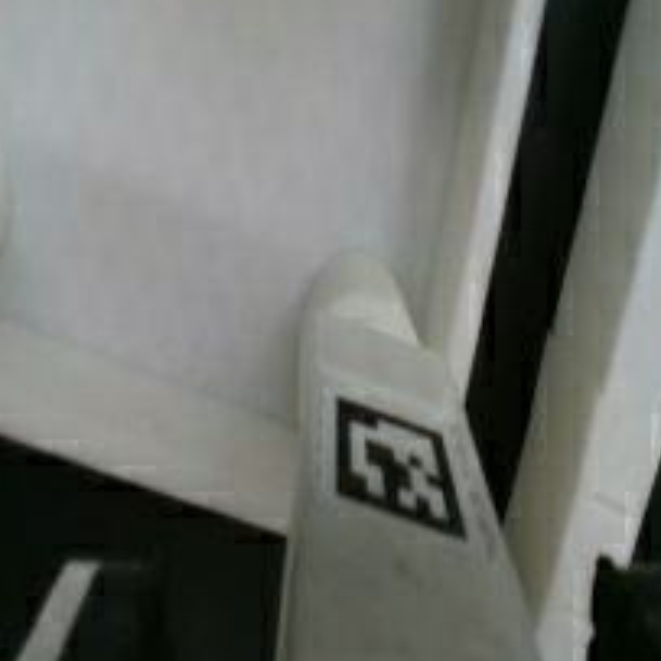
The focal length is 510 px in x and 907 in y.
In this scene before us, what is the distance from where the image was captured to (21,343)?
14.5 cm

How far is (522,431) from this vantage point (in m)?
0.168

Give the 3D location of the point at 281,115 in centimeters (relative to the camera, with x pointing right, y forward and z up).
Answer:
(-1.4, 14.3, 3.4)

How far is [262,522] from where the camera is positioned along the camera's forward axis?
0.136 m

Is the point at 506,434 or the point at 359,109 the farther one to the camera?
the point at 506,434

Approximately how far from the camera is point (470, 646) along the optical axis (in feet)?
0.206

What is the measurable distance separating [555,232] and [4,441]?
17.2 cm

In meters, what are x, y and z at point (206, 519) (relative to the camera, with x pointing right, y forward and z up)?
(-0.040, 0.168, -0.035)

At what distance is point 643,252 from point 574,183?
0.098 ft

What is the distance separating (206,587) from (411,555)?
0.119 meters

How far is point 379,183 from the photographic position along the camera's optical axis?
14.8cm

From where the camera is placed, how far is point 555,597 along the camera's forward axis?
5.69 inches

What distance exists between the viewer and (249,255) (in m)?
0.150

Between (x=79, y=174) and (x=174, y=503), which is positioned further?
(x=174, y=503)

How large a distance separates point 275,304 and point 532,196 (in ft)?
0.261

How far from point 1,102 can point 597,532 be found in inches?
6.83

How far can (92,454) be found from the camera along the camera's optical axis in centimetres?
13.1

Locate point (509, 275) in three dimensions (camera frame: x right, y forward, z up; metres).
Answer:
(0.056, 0.158, 0.010)

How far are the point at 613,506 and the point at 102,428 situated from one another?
137 mm

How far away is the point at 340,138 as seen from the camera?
0.145 meters

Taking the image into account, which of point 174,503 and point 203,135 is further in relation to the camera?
point 174,503
